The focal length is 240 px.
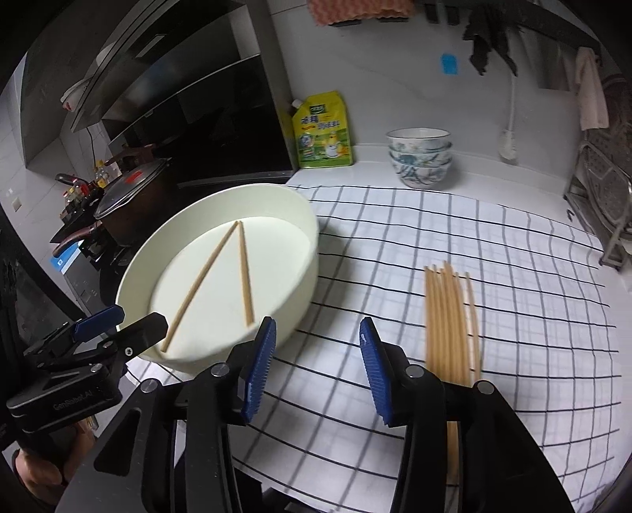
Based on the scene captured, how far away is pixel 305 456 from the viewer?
0.168m

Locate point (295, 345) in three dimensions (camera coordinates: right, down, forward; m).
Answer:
(-0.024, 0.082, 0.251)

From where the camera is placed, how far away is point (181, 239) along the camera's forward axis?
0.371m

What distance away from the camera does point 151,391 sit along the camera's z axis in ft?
0.202

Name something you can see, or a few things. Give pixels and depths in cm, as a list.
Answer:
- checked cloth [514,276]: 24.5 cm
- chopsticks [245,276]: 29.7 cm

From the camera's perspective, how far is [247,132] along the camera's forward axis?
19.05 inches

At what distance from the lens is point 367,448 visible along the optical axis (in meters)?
0.167

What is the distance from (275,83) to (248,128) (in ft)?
0.409

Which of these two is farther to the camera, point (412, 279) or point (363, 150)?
point (363, 150)

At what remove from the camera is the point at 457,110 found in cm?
34.9

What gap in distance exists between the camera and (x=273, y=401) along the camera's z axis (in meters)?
0.212

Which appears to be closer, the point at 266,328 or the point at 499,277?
the point at 266,328

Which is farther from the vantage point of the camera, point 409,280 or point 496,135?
point 496,135

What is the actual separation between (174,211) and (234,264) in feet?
0.722

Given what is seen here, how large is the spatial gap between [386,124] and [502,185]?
284 millimetres

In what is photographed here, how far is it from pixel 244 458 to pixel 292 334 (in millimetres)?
146

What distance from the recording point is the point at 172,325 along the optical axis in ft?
0.883

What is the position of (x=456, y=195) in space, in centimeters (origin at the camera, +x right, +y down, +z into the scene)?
(22.2, -11.8, 33.1)
